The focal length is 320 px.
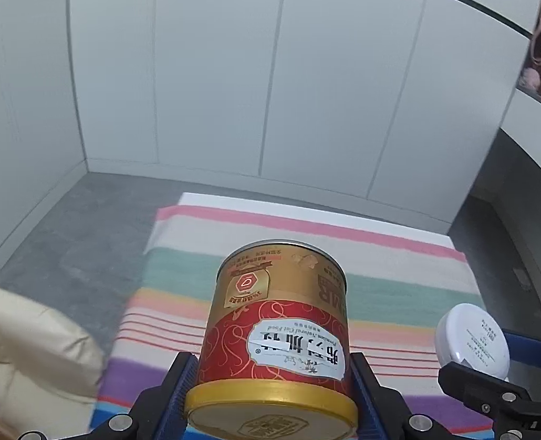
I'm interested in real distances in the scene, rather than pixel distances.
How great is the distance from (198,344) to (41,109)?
126.2 cm

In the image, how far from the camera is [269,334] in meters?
0.092

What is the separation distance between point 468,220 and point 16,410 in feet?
6.448

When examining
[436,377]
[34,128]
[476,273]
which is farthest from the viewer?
[476,273]

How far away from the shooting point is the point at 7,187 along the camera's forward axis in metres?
0.929

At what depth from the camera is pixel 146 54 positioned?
1.100m

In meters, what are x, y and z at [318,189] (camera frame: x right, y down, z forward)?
(0.206, -0.134, 1.380)

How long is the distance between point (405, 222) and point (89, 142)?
1551mm

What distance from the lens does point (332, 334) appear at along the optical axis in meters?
0.099

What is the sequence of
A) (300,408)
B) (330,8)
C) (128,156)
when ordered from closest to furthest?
(300,408), (330,8), (128,156)

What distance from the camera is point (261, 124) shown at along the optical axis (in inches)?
48.77

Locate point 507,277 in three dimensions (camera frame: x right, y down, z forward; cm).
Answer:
(115.4, 22.3, 123.9)

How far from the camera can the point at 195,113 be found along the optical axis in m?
1.248

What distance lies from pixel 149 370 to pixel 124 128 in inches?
50.23

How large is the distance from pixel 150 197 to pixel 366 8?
113.9 cm

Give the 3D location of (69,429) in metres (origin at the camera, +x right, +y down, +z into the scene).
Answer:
(-0.253, 0.245, 0.277)

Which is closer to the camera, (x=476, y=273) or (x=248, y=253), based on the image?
(x=248, y=253)

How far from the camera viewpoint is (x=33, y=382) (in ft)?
1.010

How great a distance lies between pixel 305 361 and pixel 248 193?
4.432 ft

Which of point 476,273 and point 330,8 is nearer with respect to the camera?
point 330,8

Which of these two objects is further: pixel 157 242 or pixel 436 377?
pixel 157 242

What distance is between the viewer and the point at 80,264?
1.009 metres

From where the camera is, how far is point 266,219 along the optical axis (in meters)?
0.558
